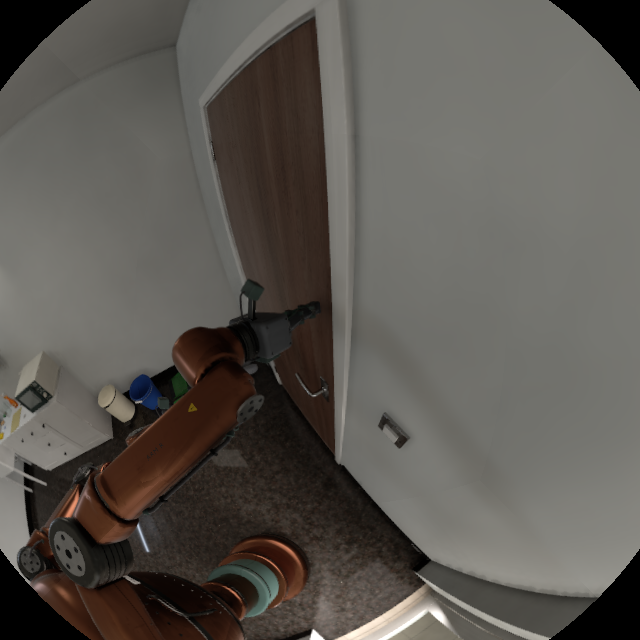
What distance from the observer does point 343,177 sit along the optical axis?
0.864 feet

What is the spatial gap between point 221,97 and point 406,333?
826mm

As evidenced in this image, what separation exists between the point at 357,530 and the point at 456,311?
1.667m

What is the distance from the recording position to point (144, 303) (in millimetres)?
1567

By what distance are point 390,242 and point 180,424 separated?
0.329 meters

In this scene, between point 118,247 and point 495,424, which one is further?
point 118,247

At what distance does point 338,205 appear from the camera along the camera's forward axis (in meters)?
0.301

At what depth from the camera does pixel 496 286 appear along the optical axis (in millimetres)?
178

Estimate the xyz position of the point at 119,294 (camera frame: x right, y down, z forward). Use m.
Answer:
(-1.567, -0.199, 1.381)

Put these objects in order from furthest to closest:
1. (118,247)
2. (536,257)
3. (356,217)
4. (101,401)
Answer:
1. (101,401)
2. (118,247)
3. (356,217)
4. (536,257)

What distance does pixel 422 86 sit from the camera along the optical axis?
12.5 cm

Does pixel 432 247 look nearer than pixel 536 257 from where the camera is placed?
No

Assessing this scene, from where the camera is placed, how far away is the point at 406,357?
352 mm

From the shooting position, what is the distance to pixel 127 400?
1695 mm

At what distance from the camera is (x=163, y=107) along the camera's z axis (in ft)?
2.736

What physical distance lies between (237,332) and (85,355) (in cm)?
224.0

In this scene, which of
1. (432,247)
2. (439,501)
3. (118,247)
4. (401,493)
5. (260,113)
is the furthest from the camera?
(118,247)

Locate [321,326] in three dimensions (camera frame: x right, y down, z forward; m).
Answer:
(0.004, 0.016, 0.601)

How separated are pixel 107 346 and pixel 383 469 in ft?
7.426

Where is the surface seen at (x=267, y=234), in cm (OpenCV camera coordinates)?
(-14.9, -24.3, 63.2)

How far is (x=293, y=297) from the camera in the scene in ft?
2.242

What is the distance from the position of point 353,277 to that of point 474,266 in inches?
8.31

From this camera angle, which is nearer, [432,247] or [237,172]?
[432,247]
